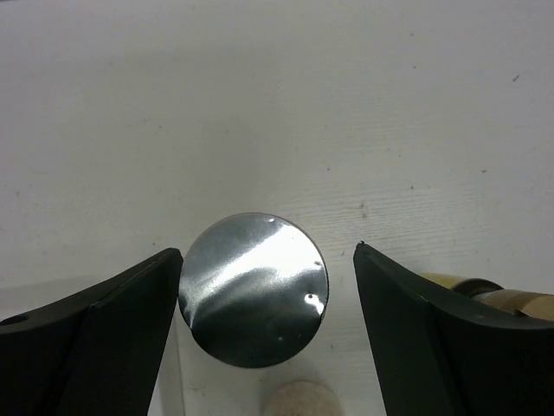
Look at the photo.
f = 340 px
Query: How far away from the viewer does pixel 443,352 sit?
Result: roughly 70mm
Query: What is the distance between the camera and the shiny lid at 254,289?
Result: roughly 126mm
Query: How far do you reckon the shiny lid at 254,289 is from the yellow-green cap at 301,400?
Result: roughly 169mm
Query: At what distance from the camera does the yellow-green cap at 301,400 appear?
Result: roughly 251mm
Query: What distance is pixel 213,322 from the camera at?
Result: roughly 124mm
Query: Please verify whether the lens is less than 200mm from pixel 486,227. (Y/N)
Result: N
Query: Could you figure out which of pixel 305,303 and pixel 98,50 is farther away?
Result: pixel 98,50
